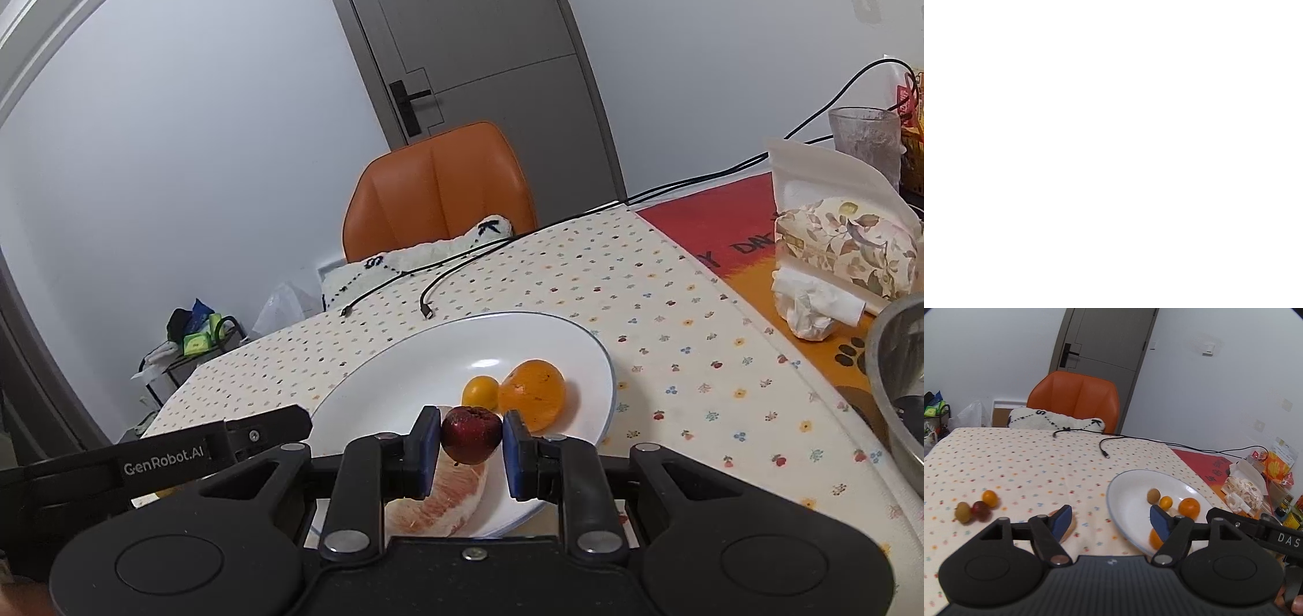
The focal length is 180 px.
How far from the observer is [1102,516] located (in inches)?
10.31

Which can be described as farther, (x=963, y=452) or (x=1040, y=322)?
(x=1040, y=322)

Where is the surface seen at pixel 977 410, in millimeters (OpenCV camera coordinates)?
(-1122, -469, 1092)

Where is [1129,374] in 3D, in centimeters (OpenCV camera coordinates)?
(17.9, -95.4, 164.7)

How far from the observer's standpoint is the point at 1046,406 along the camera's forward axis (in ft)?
2.726

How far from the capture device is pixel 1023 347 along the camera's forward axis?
1.148 metres

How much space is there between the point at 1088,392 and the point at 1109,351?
3.064 feet

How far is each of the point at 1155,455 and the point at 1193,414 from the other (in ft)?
2.465

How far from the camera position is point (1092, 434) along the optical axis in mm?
542

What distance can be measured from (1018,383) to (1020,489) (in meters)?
1.507

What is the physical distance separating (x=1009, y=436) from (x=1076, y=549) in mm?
344

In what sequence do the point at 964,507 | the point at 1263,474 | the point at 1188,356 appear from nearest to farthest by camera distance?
the point at 964,507
the point at 1263,474
the point at 1188,356

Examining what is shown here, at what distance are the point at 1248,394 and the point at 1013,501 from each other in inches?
42.77

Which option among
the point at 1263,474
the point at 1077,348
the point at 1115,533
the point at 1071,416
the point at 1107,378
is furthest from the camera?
the point at 1107,378

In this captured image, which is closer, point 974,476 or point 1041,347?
point 974,476

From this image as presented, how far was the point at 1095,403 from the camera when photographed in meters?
0.864

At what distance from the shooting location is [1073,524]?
0.232 m

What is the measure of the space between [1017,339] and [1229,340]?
1.661 meters

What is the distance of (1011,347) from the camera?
1100 millimetres

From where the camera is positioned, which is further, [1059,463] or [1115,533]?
[1059,463]

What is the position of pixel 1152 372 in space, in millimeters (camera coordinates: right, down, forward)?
(376, -882, 1464)

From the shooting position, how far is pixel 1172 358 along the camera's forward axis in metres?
1.217

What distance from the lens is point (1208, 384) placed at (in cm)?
93.4
